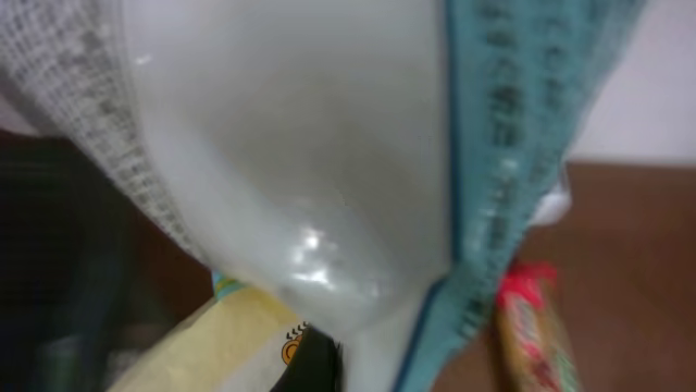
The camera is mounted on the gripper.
Input: Please tell me the depth of the spot at pixel (183, 260) as seen from the camera. Round it. Use a full sentence.
Output: Judging by eye, the spot at pixel (183, 260) is 19 in from the camera.
Input: Roughly how far is the spot at pixel (183, 260) from the spot at pixel (605, 294) in the actual scene? Round it. Use a full sentence.
Output: A string stretched from the spot at pixel (183, 260) to the spot at pixel (605, 294) would measure 25 in.
Input: Give the range difference of the spot at pixel (666, 215) relative to the spot at pixel (617, 352). Round it. Use a full sentence.
Output: With the spot at pixel (617, 352) set to zero depth, the spot at pixel (666, 215) sits at 6 in.
Input: Of the spot at pixel (674, 245) and the spot at pixel (662, 371), which lies nearer to the camera? Use a full sentence.
Output: Between the spot at pixel (674, 245) and the spot at pixel (662, 371), the one closer to the camera is the spot at pixel (662, 371).
Input: If I'm looking through this camera, how far away is the spot at pixel (612, 96)? Round it. Use a full sentence.
Output: From the lens, the spot at pixel (612, 96) is about 21 in away.
